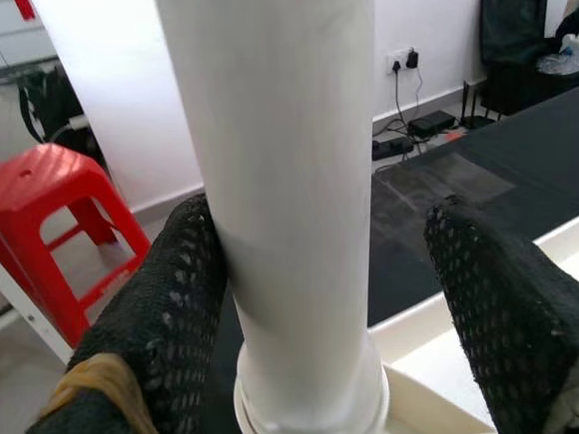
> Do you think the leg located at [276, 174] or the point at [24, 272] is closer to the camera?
The leg located at [276, 174]
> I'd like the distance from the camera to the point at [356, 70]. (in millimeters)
Roughly 70 mm
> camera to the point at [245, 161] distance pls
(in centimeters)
Roughly 7.1 cm
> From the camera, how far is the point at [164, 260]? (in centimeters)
Roughly 7.2 cm
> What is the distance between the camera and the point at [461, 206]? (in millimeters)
Roughly 89 mm
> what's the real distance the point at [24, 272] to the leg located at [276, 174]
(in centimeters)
Roughly 98.5 cm
